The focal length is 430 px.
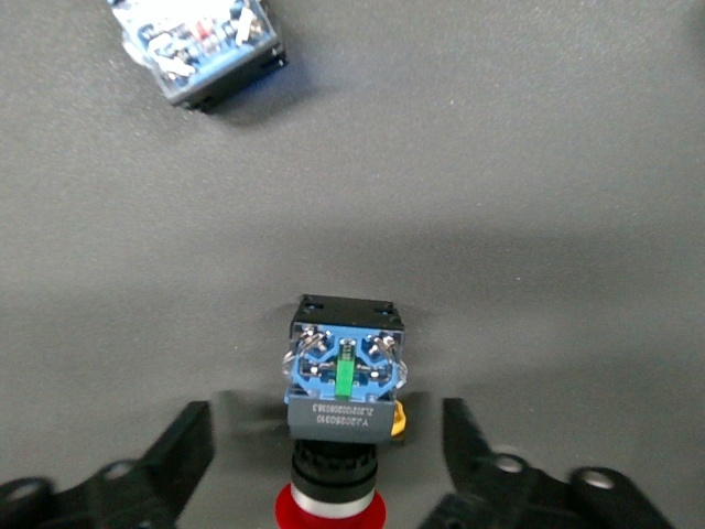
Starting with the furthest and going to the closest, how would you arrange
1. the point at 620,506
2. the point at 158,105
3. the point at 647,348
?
the point at 647,348, the point at 158,105, the point at 620,506

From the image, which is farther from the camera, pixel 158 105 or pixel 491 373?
pixel 491 373

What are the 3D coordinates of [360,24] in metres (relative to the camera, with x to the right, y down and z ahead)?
(0.001, -0.074, 0.129)

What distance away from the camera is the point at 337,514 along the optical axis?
129 mm

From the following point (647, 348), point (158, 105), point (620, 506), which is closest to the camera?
point (620, 506)

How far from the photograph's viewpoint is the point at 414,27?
12.9 cm

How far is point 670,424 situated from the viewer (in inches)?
6.46

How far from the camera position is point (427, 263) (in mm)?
146

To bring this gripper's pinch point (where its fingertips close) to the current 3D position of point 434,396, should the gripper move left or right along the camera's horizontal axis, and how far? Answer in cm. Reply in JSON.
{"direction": "right", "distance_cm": 3.9}

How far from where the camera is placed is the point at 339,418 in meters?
0.122

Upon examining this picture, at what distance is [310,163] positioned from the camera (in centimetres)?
13.8

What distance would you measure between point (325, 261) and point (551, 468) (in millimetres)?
121

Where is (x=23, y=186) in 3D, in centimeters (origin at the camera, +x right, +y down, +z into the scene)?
(-10.7, -2.7, 13.6)

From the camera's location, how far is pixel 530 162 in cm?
14.0

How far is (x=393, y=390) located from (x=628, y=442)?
10.9 centimetres

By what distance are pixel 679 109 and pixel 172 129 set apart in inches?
6.42

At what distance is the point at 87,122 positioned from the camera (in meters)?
0.132

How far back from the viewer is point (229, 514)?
167mm

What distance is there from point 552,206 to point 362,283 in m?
0.069

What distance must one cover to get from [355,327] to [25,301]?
115 millimetres

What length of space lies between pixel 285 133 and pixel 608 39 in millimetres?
105

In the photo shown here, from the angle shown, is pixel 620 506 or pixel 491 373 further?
pixel 491 373

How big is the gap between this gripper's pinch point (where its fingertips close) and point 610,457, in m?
0.111

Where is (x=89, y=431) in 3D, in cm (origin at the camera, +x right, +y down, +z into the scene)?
(-9.8, 6.0, 15.6)

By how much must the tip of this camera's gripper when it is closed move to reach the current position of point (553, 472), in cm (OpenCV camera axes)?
(8.8, 1.8, 0.3)

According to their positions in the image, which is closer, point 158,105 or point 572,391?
point 158,105
